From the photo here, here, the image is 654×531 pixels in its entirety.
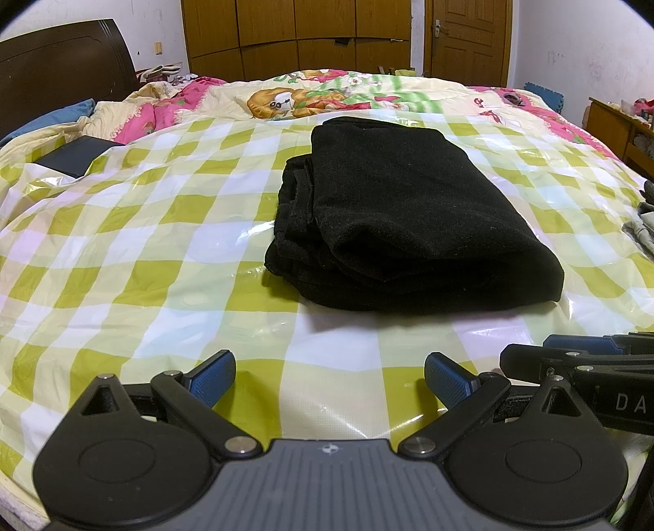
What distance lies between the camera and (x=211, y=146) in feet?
1.548

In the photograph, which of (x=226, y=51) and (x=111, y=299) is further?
(x=226, y=51)

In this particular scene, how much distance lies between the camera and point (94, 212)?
0.329 metres

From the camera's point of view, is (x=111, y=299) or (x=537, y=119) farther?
(x=537, y=119)

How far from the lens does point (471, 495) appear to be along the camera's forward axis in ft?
0.134

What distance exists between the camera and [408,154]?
0.279 m

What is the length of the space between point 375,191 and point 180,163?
0.349 metres

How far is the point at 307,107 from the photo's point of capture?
66.3 cm

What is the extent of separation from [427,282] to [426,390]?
2.84 inches

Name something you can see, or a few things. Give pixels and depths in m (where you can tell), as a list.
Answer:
- black pants (403, 217)
- checked plastic sheet (123, 253): 0.271 m
- dark flat box (78, 157)

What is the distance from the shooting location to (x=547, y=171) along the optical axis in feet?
1.288

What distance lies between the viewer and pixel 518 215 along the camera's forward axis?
0.239 metres

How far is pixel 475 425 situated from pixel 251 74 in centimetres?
255.5

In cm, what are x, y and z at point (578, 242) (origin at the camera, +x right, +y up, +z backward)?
(30.3, 4.5, -26.6)

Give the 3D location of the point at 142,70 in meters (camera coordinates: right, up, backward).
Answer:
(-1.060, 1.200, -1.166)

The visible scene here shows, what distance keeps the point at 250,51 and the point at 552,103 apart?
2.497m

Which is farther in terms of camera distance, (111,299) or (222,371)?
(111,299)

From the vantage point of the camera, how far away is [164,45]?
55.67 inches
